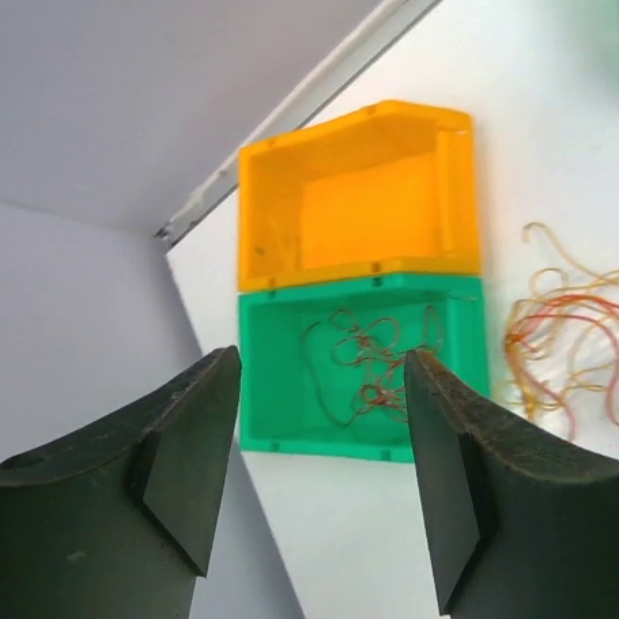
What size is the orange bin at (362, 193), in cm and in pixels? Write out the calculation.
Real size ≈ 18.0 cm
Opposite edges: (240, 202), (473, 184)
Apparent size = √((473 − 240)² + (202 − 184)²) = 234 px
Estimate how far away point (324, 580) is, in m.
0.442
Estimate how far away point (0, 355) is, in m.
0.401
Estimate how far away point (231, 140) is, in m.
0.546
